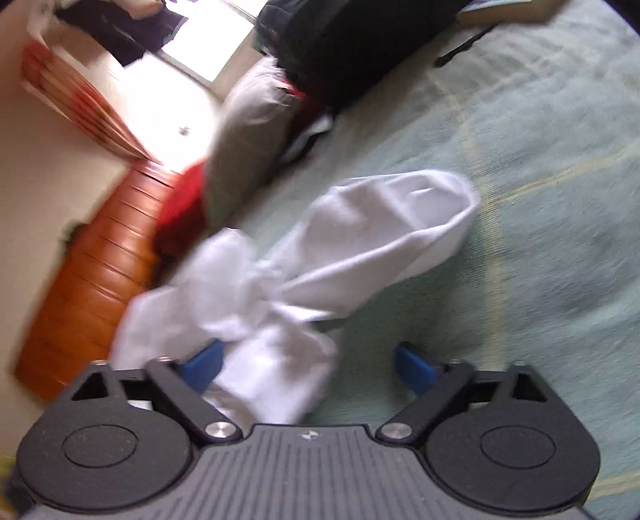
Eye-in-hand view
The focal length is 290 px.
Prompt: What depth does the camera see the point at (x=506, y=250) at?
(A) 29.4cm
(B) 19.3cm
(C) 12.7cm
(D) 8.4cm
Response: C

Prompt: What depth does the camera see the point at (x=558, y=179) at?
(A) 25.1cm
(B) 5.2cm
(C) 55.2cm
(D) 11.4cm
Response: D

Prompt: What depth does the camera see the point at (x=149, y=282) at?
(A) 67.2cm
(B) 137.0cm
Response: B

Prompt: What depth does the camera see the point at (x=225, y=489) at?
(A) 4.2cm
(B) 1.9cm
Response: A

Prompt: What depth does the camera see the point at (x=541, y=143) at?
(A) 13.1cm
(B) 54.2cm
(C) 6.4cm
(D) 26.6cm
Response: A

